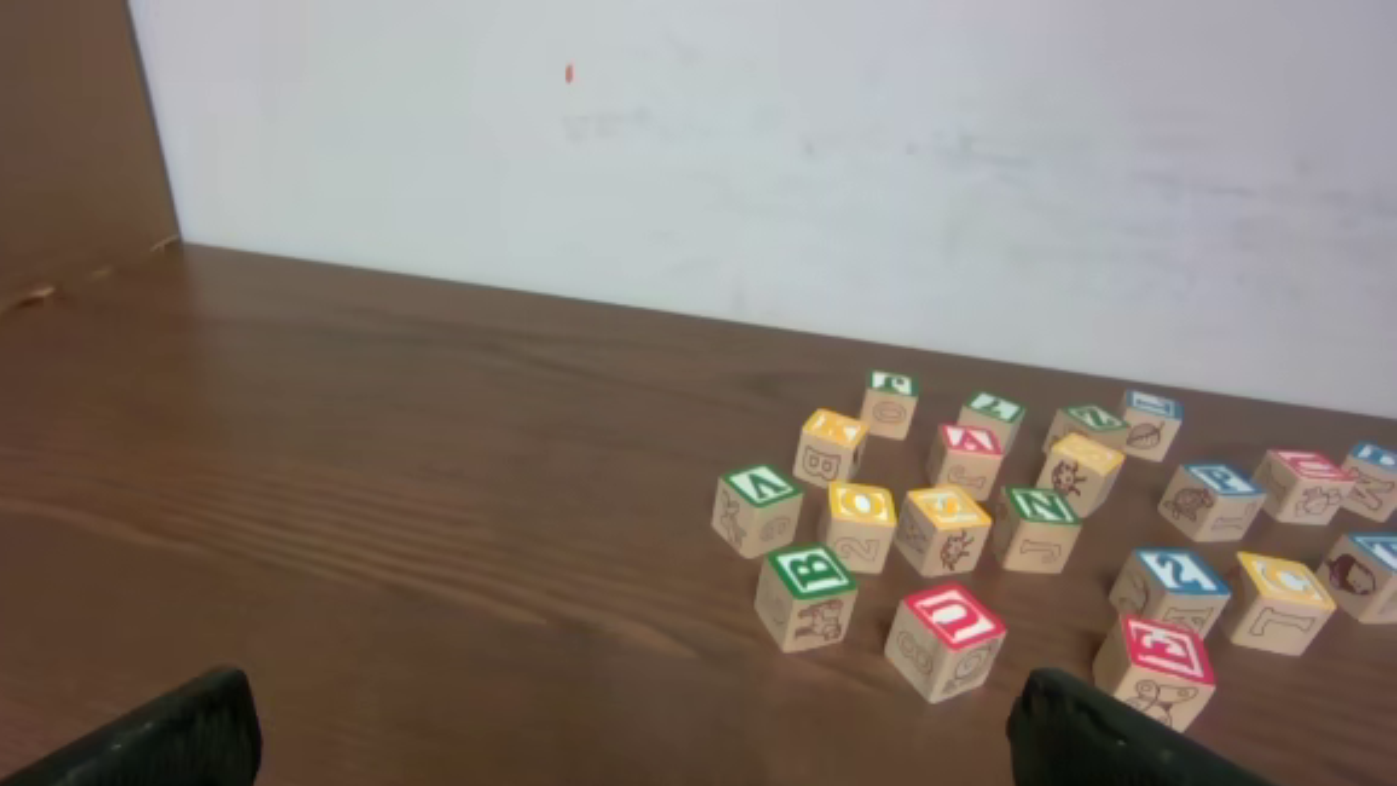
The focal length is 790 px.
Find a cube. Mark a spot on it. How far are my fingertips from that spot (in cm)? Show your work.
Where the fingertips would meet: pixel (621, 715), depth: about 9.5 cm
Cube: pixel (948, 630), depth: about 30.0 cm
Ahead = object depth - fingertip depth = 30.0 - 9.5 = 20.5 cm
Right of the fingertips: about 12.3 cm
Down from the fingertips: about 4.0 cm
Straight-line distance = sqrt(ahead^2 + right^2 + down^2) = sqrt(20.5^2 + 12.3^2 + 4.0^2) = 24.2 cm
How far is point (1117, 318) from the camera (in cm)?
56.2
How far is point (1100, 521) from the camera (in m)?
0.420
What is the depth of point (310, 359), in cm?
51.7
